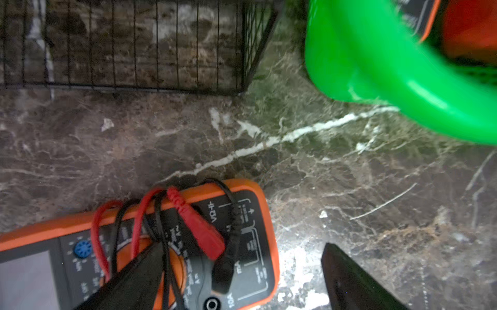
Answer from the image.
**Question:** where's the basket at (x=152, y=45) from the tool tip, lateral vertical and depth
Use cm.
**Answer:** left 7.0 centimetres, up 9.8 centimetres and forward 9.5 centimetres

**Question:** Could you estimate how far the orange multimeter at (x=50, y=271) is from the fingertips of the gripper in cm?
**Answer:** 10.8 centimetres

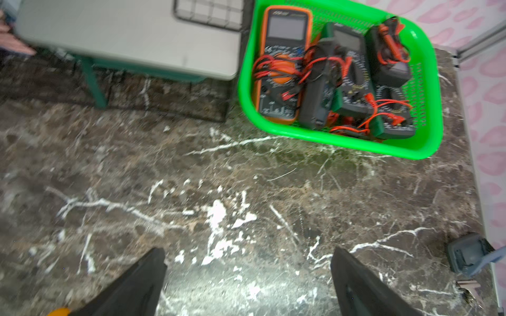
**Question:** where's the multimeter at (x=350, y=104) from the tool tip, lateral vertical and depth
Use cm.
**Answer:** right 17.0 centimetres, up 3.0 centimetres and forward 23.3 centimetres

